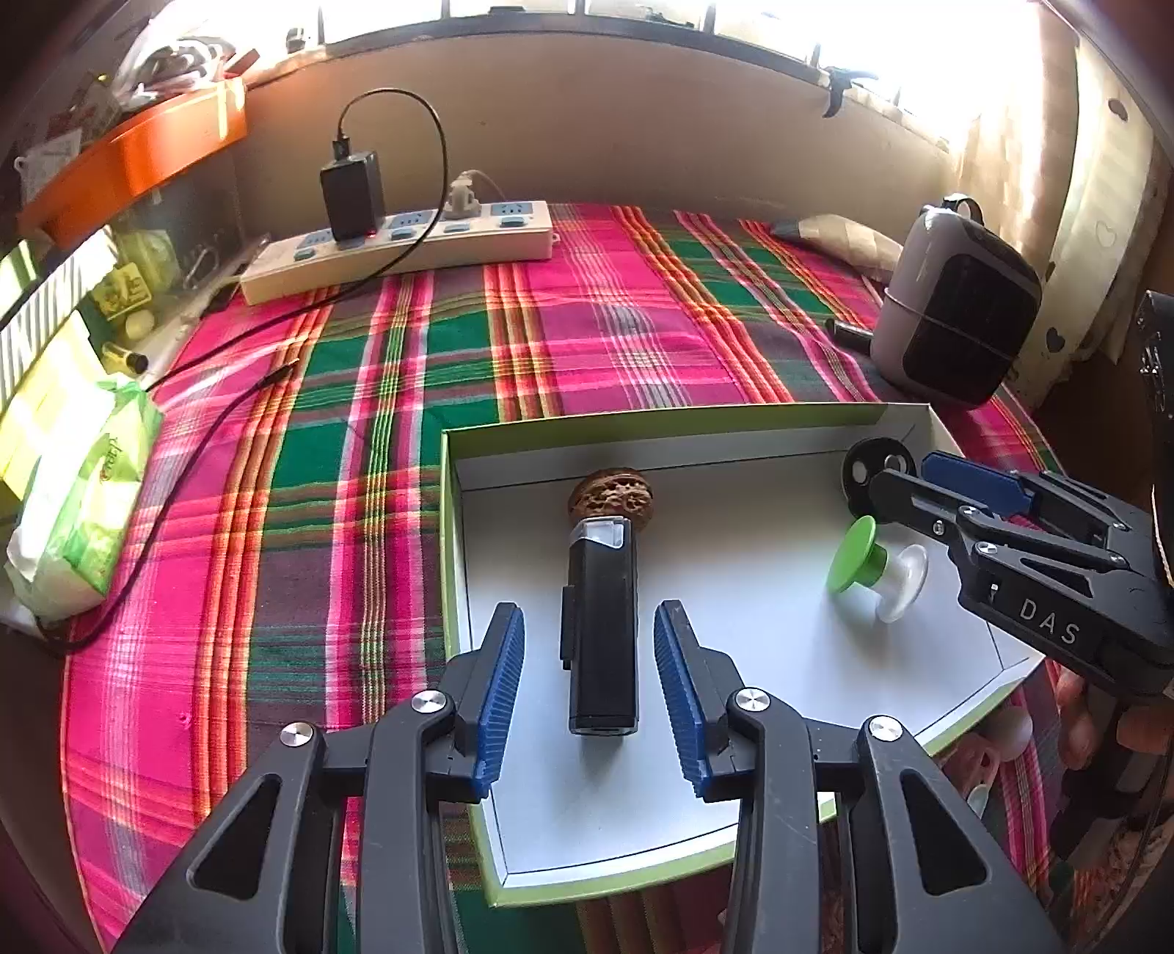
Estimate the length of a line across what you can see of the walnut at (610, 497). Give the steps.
True size ~ 2.9 cm
Edge pixels: (570, 495), (653, 500)
Size in pixels = sqrt((653 - 570)**2 + (500 - 495)**2) = 83 px
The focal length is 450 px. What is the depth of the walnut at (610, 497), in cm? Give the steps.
Distance = focal length * true size / size in pixels = 450 * 2.9 / 83 = 15.7 cm
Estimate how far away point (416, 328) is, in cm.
24.1
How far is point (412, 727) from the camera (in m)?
0.069
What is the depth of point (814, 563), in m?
0.169
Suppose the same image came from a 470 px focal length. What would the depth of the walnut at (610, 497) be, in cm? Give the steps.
Distance = focal length * true size / size in pixels = 470 * 2.9 / 83 = 16.4 cm
